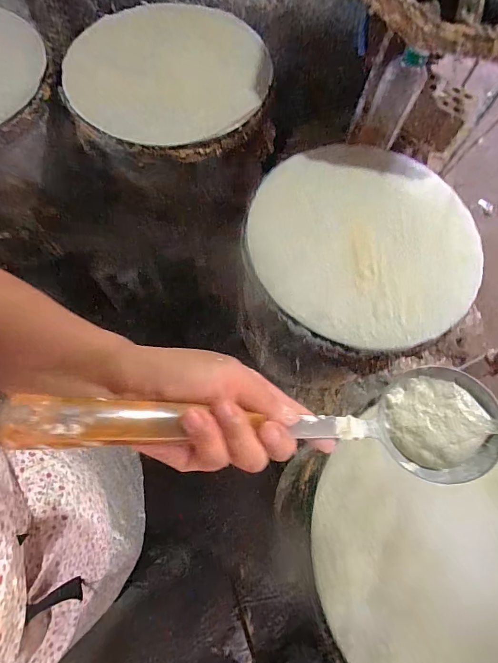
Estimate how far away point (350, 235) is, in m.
0.57
